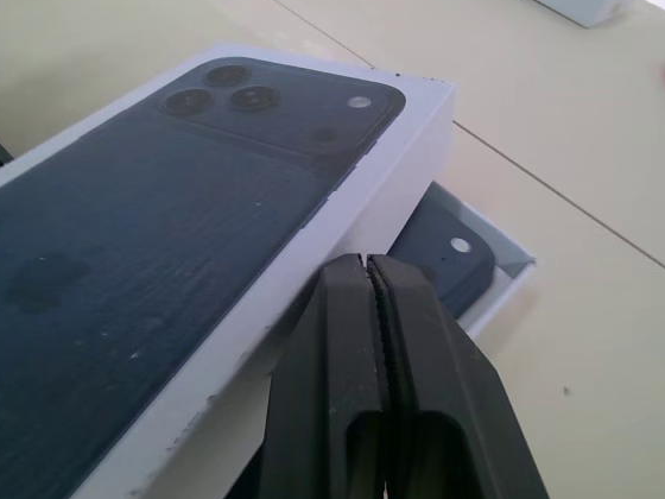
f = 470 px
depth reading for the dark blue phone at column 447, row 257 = 0.151 m
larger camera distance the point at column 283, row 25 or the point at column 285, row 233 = the point at column 283, row 25
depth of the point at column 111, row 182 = 0.116 m
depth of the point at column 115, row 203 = 0.109 m
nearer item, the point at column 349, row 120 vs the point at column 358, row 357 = the point at column 358, row 357
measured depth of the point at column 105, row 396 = 0.073 m
